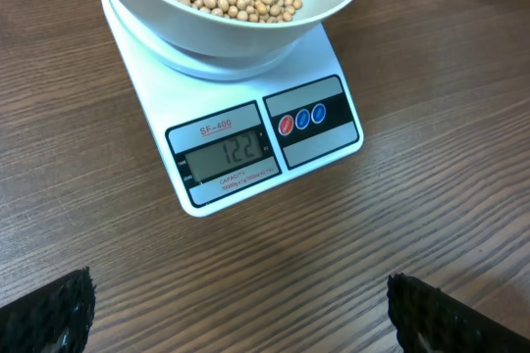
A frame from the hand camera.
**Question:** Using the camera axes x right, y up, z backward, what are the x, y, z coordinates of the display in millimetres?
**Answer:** [-9, 18, -219]

